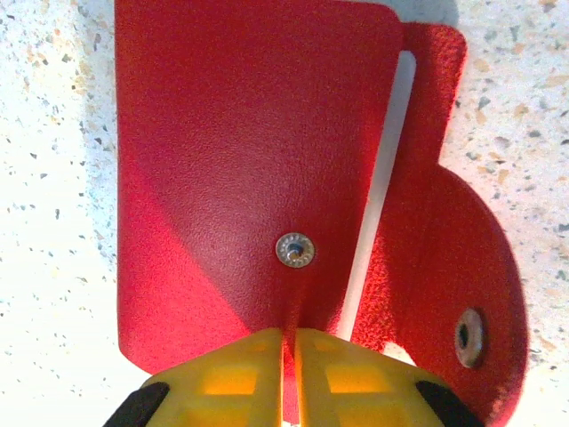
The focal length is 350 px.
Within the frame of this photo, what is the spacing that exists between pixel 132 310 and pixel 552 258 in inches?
4.52

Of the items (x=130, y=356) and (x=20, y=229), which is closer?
(x=130, y=356)

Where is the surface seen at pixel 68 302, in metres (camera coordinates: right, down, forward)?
(-0.086, 0.034, 0.136)

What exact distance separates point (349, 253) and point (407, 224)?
0.016m

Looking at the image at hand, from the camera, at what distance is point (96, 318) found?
0.438 ft

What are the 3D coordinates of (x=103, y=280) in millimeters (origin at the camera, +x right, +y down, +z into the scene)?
(-67, 23, 127)

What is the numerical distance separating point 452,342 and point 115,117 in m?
0.110

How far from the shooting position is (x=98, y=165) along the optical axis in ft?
0.377

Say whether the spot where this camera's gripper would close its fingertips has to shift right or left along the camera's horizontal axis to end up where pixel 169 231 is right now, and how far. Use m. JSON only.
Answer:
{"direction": "left", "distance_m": 0.033}

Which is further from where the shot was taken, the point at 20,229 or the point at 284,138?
the point at 20,229

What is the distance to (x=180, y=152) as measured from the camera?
3.40 inches

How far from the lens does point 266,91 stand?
76 millimetres

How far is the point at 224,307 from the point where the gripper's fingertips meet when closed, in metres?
0.021

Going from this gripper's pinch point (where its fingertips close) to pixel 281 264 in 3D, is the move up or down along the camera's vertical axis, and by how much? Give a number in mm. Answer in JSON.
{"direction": "up", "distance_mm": 23}

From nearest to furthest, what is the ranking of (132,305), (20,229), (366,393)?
(366,393), (132,305), (20,229)

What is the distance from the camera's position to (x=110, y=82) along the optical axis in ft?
0.347

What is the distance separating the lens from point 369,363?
0.070 m

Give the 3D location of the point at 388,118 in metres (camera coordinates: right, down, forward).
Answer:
(0.023, -0.022, 0.077)

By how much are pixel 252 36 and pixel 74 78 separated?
70 millimetres

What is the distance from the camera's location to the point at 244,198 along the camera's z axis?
85 millimetres

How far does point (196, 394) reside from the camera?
0.062m

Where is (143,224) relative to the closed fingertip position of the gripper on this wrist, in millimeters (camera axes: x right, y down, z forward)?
(-41, -33, 3)

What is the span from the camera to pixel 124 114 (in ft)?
0.292

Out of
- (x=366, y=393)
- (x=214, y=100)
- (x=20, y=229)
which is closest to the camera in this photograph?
(x=366, y=393)

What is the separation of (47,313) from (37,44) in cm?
10.2

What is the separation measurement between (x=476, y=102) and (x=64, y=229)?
0.449 feet

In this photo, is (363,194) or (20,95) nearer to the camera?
(363,194)
